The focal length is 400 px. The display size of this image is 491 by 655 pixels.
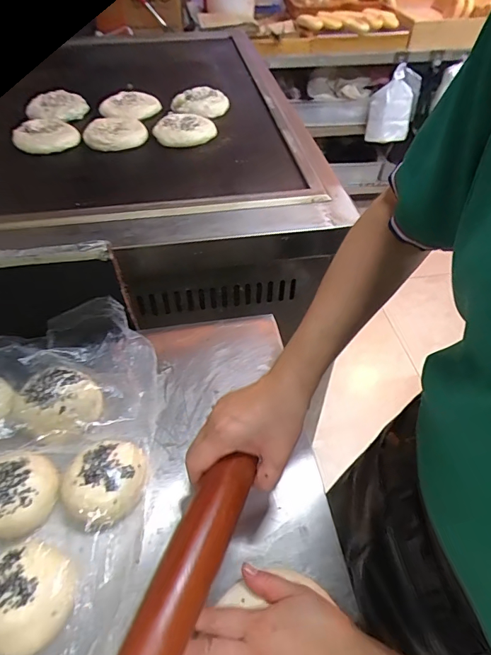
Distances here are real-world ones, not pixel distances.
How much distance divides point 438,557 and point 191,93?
1016 mm

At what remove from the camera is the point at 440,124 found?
282 mm

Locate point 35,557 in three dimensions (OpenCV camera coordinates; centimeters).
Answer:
(-18.4, 20.1, 35.4)

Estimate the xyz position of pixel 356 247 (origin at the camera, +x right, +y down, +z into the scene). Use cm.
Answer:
(10.9, -7.9, 39.6)

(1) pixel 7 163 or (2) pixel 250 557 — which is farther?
(1) pixel 7 163

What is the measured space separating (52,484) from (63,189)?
63.8 centimetres

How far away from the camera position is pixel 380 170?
216.7cm

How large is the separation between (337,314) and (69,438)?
31.6cm

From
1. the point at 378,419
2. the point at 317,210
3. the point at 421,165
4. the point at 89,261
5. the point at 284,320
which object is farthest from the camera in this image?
the point at 378,419

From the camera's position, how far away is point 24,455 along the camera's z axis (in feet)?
1.36

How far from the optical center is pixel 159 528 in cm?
40.8

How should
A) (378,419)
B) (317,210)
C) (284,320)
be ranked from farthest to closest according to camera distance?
(378,419), (284,320), (317,210)

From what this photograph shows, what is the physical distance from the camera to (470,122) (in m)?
0.25

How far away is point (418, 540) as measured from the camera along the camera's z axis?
1.059 ft

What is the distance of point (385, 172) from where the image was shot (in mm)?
2238

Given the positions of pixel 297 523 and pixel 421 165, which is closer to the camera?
pixel 421 165

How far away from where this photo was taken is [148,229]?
24.57 inches

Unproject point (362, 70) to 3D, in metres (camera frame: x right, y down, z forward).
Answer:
(0.551, -1.210, 1.903)

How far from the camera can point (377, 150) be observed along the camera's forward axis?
2.11m

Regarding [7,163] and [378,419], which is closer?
[7,163]

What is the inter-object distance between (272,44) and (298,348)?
1.81 metres

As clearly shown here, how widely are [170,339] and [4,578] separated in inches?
12.28

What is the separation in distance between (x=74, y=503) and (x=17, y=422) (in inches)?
4.32
